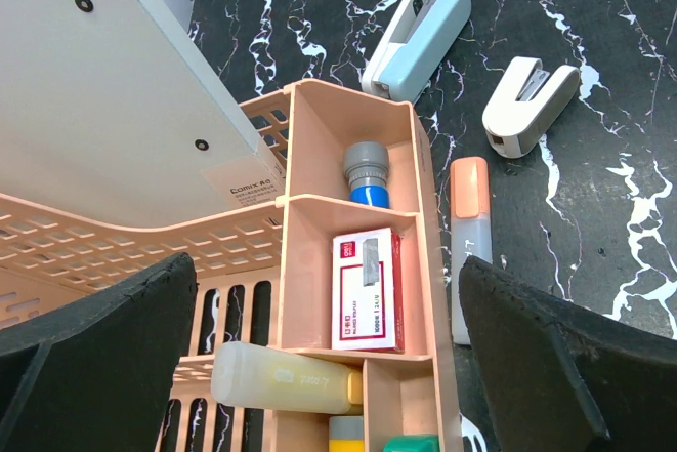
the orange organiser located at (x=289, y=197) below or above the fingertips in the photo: above
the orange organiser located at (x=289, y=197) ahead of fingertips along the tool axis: 8 cm
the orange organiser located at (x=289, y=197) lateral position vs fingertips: left by 2 cm
